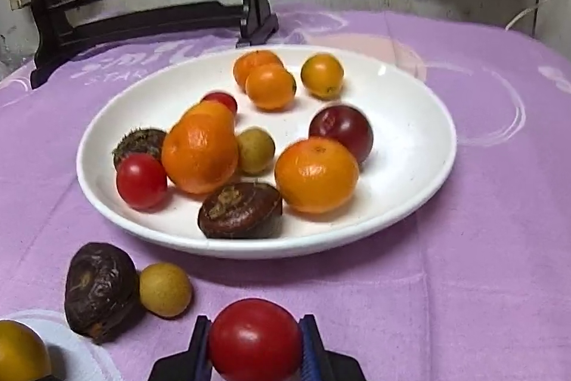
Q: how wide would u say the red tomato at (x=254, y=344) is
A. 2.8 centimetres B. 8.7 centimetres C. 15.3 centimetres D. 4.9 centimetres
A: A
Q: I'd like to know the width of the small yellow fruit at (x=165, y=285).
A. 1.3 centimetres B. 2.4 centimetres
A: B
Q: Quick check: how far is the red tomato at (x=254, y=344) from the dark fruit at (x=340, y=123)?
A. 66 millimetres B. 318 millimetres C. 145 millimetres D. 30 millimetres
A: C
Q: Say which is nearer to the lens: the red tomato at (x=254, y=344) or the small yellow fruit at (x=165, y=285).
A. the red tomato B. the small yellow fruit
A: A
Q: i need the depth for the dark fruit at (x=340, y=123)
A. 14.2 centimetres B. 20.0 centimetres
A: B
